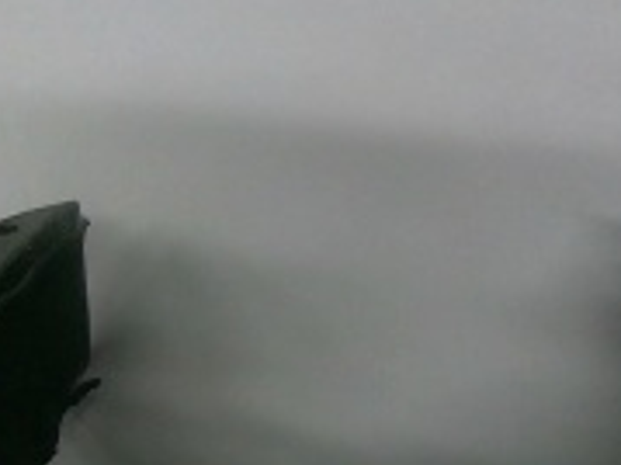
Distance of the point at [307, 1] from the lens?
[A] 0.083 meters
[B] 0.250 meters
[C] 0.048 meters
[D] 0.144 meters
D
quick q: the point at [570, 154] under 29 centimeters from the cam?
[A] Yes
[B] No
A
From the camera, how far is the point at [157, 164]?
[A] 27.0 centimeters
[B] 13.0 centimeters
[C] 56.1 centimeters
B
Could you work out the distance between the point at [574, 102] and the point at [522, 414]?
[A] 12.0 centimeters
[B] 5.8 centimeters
B
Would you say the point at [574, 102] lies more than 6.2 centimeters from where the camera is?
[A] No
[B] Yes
B
